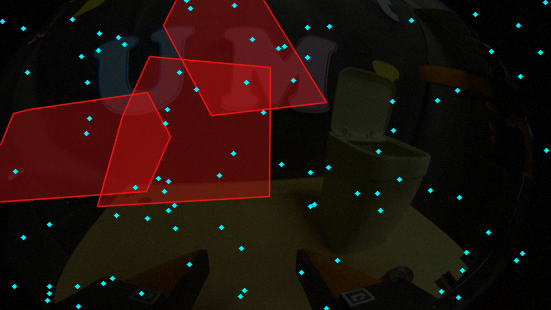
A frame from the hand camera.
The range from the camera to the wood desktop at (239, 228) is 43.3 centimetres.
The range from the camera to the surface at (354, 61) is 54.0 centimetres.
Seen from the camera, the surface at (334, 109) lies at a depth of 42.9 centimetres.
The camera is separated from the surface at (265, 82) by 50.9 centimetres.
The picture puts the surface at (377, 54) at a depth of 54.1 centimetres.
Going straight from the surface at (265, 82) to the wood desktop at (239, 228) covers 46.7 centimetres.
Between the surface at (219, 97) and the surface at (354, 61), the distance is 48.3 centimetres.
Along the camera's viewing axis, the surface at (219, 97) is 49.7 centimetres out.
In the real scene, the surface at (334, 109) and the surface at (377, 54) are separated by 42.5 centimetres, point to point.
